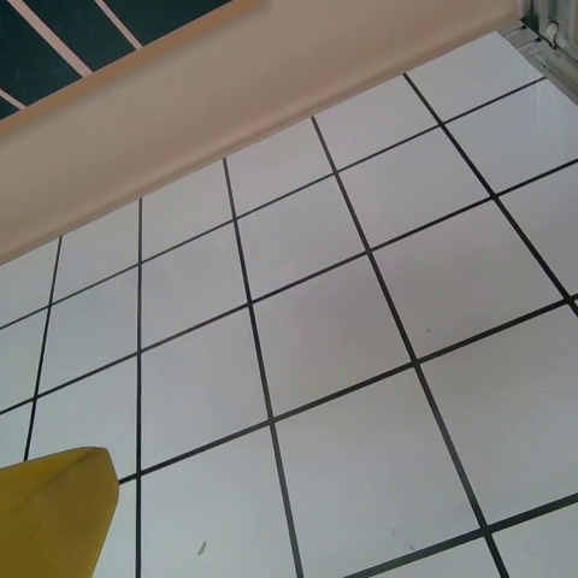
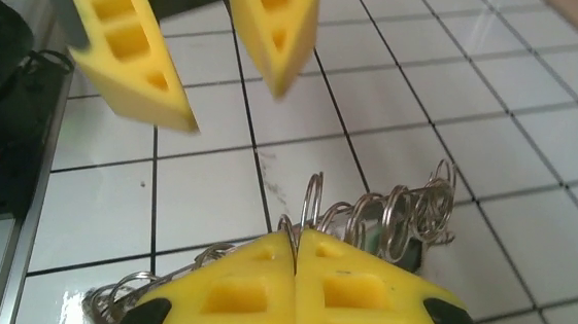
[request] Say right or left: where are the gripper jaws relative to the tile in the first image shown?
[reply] left
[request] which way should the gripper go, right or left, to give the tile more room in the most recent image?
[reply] left
